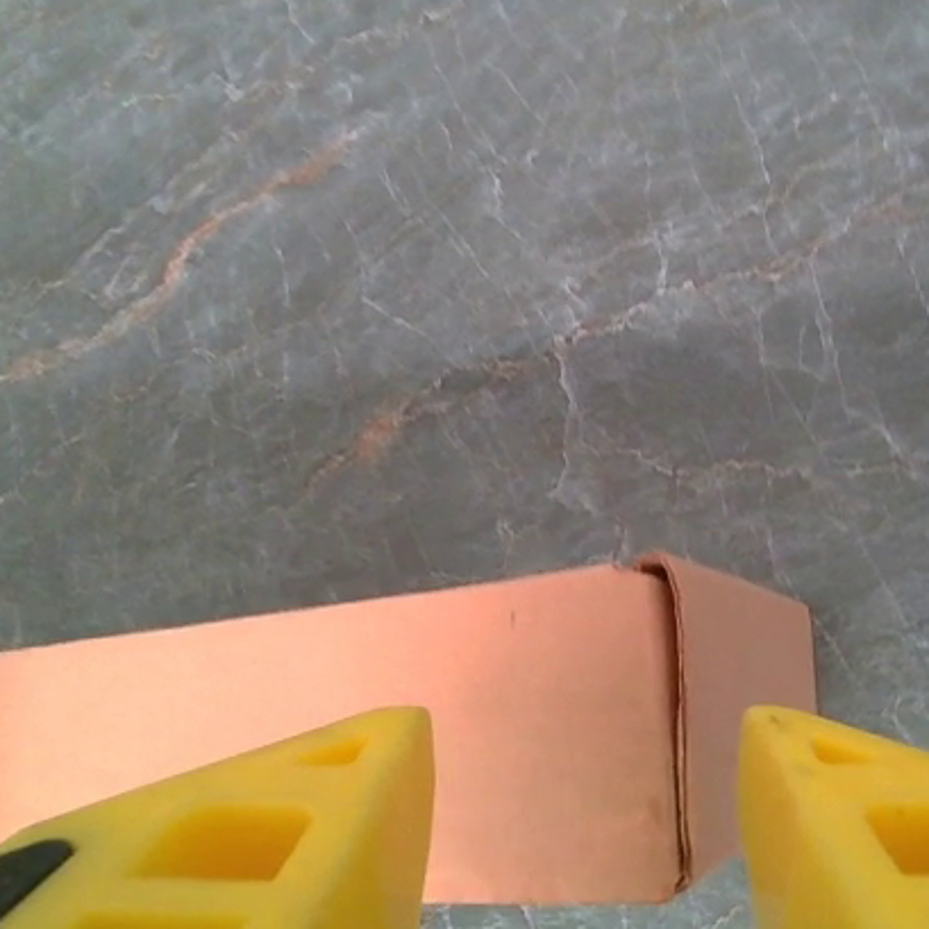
[INFO] gripper advance to level with the paper box at pixel x=587, y=693: 2 cm
